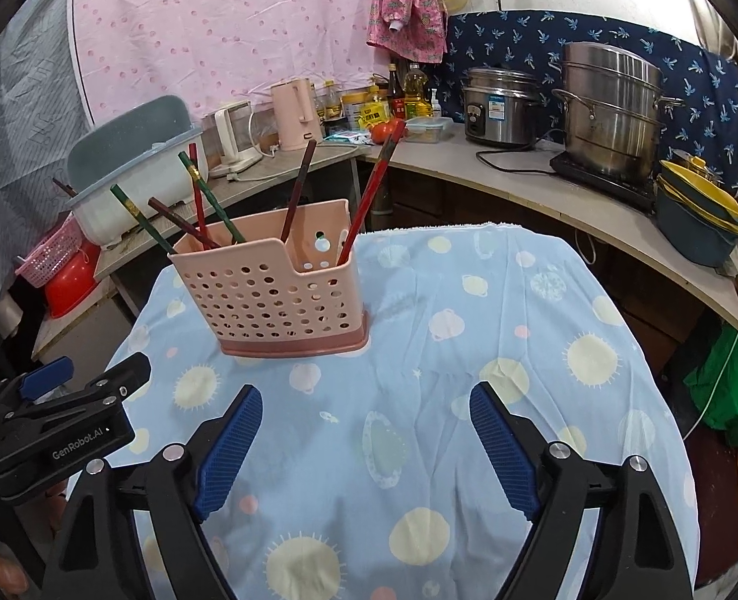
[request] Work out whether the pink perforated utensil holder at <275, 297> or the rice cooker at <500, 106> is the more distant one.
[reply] I'd go with the rice cooker.
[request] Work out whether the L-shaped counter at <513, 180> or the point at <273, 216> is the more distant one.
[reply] I'd go with the L-shaped counter at <513, 180>.
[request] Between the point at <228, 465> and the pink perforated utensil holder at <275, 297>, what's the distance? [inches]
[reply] I'd say 8.7 inches.
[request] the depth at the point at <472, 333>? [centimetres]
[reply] 32.4 centimetres, roughly.
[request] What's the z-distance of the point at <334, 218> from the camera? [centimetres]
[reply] The point at <334, 218> sits about 29.6 centimetres away.
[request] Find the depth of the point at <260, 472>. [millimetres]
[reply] About 234 millimetres.
